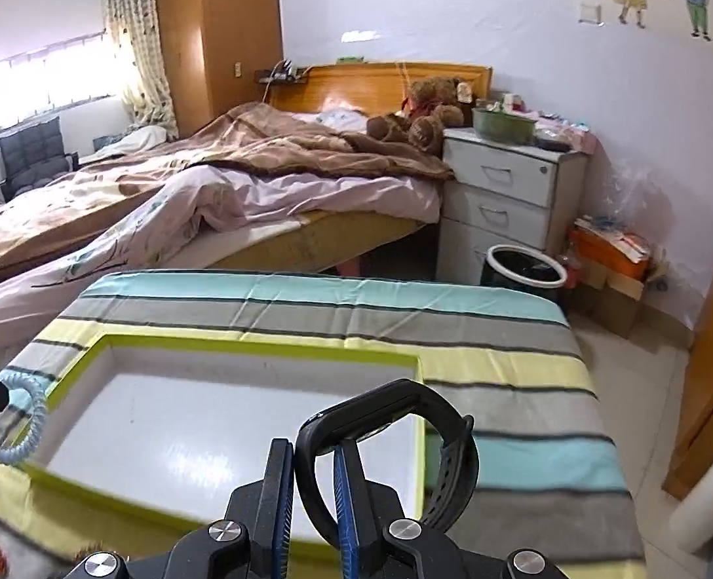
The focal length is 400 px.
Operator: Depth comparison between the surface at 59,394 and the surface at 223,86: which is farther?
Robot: surface at 223,86
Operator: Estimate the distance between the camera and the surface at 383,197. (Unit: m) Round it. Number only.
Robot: 1.1
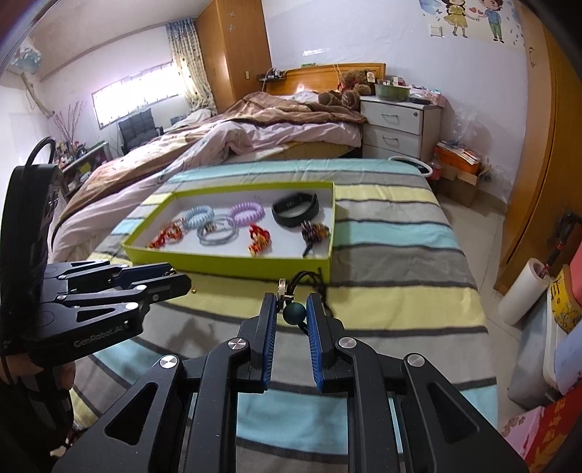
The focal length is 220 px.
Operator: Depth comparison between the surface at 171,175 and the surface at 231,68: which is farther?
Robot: surface at 231,68
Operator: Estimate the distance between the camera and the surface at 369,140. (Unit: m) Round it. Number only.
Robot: 1.2
